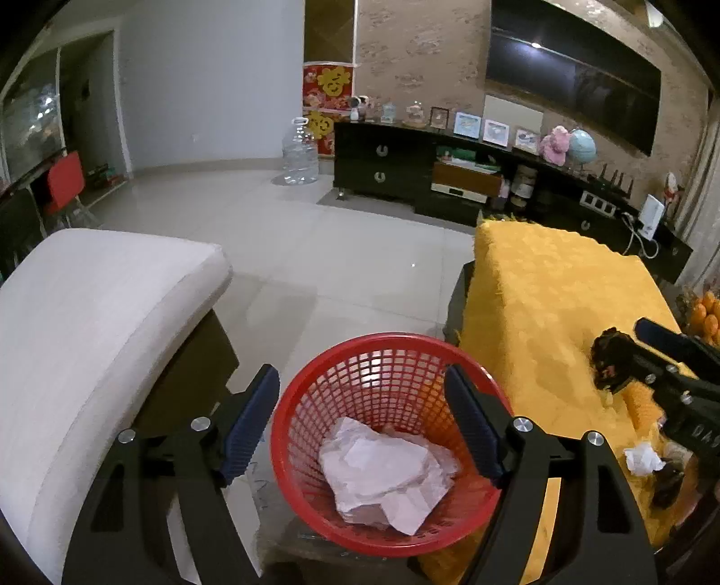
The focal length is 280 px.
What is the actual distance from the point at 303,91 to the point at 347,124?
647 mm

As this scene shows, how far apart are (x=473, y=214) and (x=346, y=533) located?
1431 millimetres

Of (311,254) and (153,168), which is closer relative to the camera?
(311,254)

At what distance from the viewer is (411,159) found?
1205 mm

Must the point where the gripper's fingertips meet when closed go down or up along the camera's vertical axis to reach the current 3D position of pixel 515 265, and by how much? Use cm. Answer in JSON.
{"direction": "up", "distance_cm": 9.2}

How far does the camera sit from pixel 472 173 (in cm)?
119.4

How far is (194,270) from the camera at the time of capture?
33.2 centimetres

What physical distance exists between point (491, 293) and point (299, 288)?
675mm

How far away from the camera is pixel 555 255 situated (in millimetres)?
446

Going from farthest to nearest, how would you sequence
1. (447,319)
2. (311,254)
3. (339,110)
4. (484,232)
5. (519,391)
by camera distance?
(339,110), (311,254), (447,319), (484,232), (519,391)

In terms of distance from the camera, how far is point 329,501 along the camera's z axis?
0.222 metres

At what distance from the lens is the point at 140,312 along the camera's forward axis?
26.2 centimetres

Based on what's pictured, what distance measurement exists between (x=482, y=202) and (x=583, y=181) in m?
0.578

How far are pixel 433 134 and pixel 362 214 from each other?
20.79 inches

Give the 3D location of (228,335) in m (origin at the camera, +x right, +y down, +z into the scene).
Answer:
(-0.394, 0.107, 0.765)

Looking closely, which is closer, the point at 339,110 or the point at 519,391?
the point at 519,391

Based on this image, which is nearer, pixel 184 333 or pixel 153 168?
pixel 184 333

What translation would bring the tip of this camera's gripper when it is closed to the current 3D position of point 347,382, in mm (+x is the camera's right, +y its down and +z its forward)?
(-14, 55, 162)

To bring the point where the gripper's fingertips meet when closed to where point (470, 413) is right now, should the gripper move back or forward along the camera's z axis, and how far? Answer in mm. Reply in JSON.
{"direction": "back", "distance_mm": 45}

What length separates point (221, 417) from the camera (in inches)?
2.99

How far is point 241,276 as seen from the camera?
37.98 inches

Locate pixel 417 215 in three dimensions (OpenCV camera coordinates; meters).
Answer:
(0.292, -0.433, 1.364)

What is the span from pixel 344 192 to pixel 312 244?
1.655 ft

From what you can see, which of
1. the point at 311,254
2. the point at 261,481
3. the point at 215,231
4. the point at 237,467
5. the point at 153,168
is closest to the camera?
the point at 237,467

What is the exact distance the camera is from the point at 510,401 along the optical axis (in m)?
0.239

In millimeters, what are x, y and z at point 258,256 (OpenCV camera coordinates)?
(-410, -173, 1060)

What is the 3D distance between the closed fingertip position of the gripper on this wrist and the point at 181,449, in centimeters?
8.9
